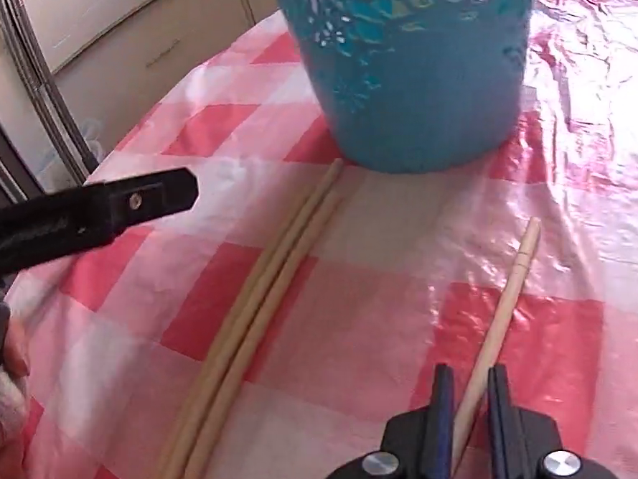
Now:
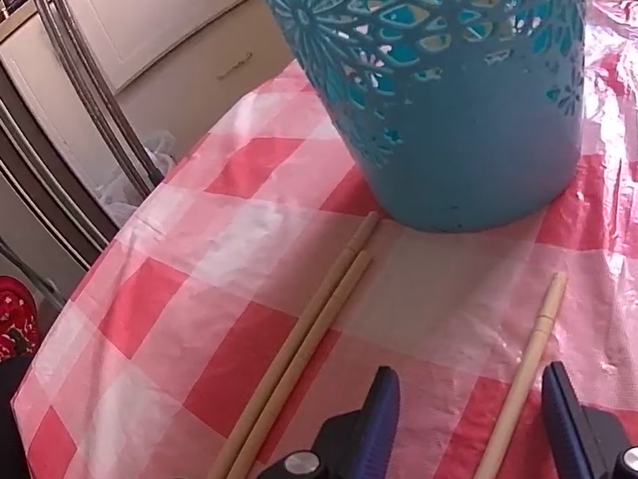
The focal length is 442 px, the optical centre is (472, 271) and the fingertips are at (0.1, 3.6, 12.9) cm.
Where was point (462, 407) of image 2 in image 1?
[439, 307]
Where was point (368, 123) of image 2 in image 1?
[350, 70]
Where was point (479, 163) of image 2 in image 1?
[444, 107]
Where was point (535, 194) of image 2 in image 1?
[486, 140]
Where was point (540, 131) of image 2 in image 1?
[495, 84]
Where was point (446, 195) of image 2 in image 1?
[411, 136]
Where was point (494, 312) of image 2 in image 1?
[458, 232]
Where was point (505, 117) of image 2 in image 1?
[469, 67]
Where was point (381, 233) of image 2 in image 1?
[345, 177]
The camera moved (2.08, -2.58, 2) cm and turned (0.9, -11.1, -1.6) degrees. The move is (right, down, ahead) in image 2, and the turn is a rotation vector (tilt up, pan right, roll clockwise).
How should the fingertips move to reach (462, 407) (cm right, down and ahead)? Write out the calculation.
Same point in image 1: (439, 307)
Lens distortion: small
Corrected for the turn = (439, 307) rotated by (-0.9, 11.1, 1.6) degrees = (524, 314)
Parallax in y = 314 - 407 = -93 px
Pixels from centre = 314 - 271 = 43 px
Depth = (focal length * move down - pixels from centre * move ahead) / parallax = (442 * (-2.58) - 43 * 2) / (-93) = (-1140.36 - 86) / (-93) = -1226.36 / (-93) = 13.2 cm
Right of the camera = (x - centre x) * depth / focal length = (462 - 472) * 13.2 / 442 = -0.3 cm
Down from the camera = (y - centre y) * depth / focal length = (407 - 271) * 13.2 / 442 = 4.1 cm
Offset = (right, down, depth) - fingertips = (-0.3, 4.1, 13.2) - (0.1, 3.6, 12.9) = (-0.4, 0.5, 0.3) cm
If I closed now, would that point be between the fingertips? yes
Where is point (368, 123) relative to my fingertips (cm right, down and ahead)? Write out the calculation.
Same point in image 1: (350, 70)
Lens distortion: too large to triangulate
Depth by eye: about 13.8 cm
Right of the camera: about -3.4 cm
Down from the camera: about -4.9 cm
Offset = (right, down, depth) - fingertips = (-3.4, -4.9, 13.8) - (0.1, 3.6, 12.9) = (-3.5, -8.5, 0.9) cm
If I closed now, would that point be between the fingertips? no
